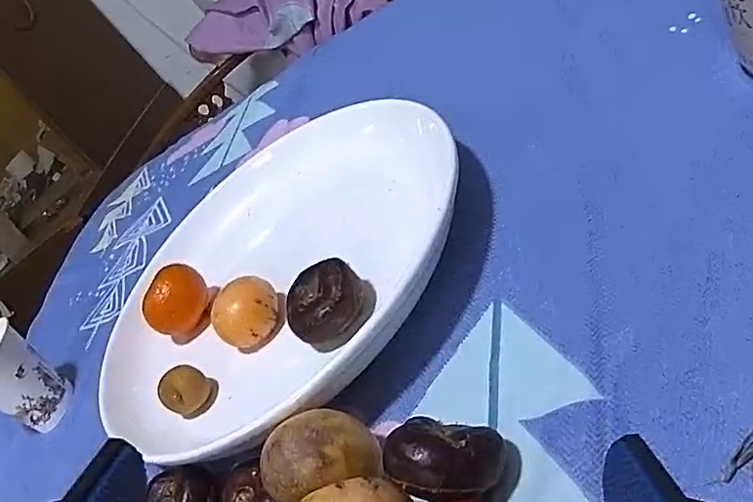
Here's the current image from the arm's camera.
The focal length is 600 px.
**Question:** Is the paper cup nearer to the camera than the dark brown fruit at x=435, y=459, or the other way round? Answer in a sentence.
**Answer:** The nearer one is the dark brown fruit.

**Question:** What's the biggest dimension of the dark brown fruit at x=435, y=459? (in centimeters) Tell me briefly.
**Answer:** Best guess, 4.0 cm.

**Question:** Checking: how far is the paper cup at x=7, y=376 from the dark brown fruit at x=435, y=459? (in centimeters) Tell me briefly.
**Answer:** Straight line: 38.1 cm.

**Question:** Give me the depth of the white plate. (in centimeters) Tell me briefly.
**Answer:** 37.2 cm.

